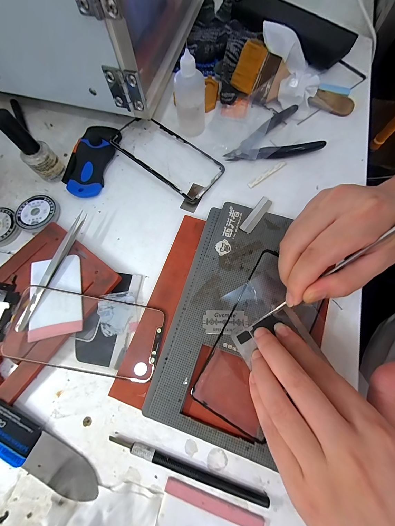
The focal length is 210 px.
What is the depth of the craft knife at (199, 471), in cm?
17.7
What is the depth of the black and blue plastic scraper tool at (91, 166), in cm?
26.9
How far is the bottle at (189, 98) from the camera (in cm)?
24.9
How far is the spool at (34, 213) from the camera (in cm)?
25.1
